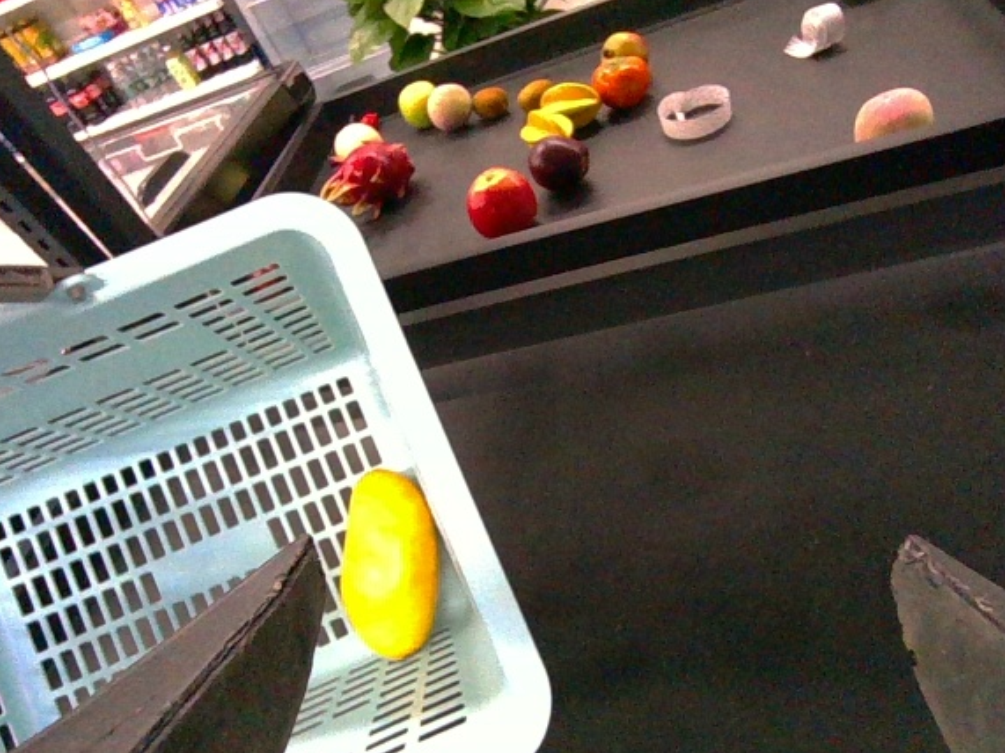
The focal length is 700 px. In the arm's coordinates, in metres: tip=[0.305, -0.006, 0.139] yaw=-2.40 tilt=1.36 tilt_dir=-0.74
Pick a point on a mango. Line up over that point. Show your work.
Mango: pixel (389, 565)
Spot straight below the gripper: below the image
Offset right in the image ≈ -0.193 m
Offset up in the image ≈ 0.185 m
Image right, in the arm's axes = (cos(yaw), sin(yaw)) = (cos(-2.40), sin(-2.40)) = (-0.737, -0.675)
Image up, in the arm's axes = (-sin(yaw), cos(yaw)) = (0.675, -0.737)
Move = offset right * image right + offset up * image up = -0.193 * (-0.737, -0.675) + 0.185 * (0.675, -0.737) = (0.267, -0.006) m
Target = tip + move = (0.305, -0.006) + (0.267, -0.006) = (0.572, -0.012) m
Distance to move = sqrt(0.267^2 + (-0.006)^2) = 0.267 m
Lined up before moving (within 0.02 m)? 0.267 >= 0.02, so no
